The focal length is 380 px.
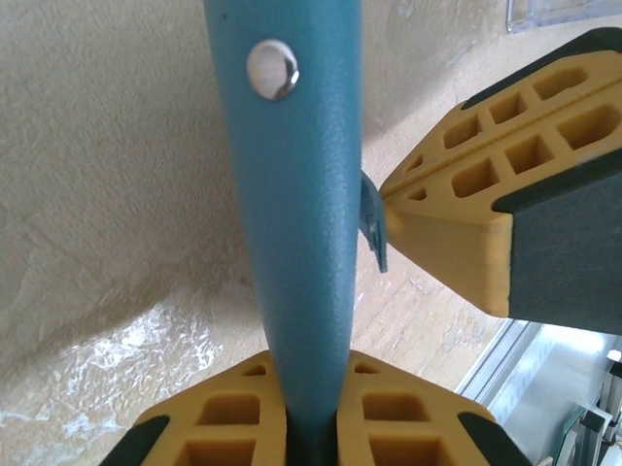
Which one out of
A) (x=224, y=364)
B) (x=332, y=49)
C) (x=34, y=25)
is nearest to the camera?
(x=332, y=49)

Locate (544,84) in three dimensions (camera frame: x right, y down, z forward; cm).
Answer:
(6.0, -3.7, 9.4)

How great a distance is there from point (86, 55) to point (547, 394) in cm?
55.2

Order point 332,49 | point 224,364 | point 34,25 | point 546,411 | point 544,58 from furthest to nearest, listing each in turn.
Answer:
point 546,411 > point 224,364 > point 544,58 > point 34,25 > point 332,49

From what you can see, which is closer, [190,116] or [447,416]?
[447,416]

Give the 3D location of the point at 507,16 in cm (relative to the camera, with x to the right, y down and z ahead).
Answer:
(9.6, -10.2, 17.9)

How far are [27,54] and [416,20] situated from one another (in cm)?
12.6

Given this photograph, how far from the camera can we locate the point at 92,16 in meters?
0.080

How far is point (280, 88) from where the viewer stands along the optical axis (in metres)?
0.044

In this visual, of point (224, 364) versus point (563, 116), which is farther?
point (224, 364)

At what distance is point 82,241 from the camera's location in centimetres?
9.1

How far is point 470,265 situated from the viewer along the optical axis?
3.50 inches

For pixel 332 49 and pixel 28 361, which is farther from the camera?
pixel 28 361

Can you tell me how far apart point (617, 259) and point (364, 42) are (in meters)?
0.098

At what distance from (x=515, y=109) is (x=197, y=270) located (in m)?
0.099

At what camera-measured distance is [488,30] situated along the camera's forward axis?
6.80 inches

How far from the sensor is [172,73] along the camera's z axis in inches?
3.67

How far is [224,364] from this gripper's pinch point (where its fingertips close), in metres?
0.047

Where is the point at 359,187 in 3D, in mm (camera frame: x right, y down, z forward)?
(7, -6, 54)

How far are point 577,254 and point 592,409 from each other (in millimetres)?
803

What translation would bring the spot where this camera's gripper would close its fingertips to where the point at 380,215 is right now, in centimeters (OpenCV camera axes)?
(1.8, -3.8, 0.5)

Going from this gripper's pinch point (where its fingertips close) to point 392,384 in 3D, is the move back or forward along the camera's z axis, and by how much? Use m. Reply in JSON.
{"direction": "back", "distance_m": 0.020}

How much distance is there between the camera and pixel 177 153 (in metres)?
0.099

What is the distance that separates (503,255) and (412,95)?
92 mm

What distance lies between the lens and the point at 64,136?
0.083 metres

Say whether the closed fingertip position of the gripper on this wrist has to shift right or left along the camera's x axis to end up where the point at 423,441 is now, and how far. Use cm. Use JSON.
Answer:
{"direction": "right", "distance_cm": 1.8}

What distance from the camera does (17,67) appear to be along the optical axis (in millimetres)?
75
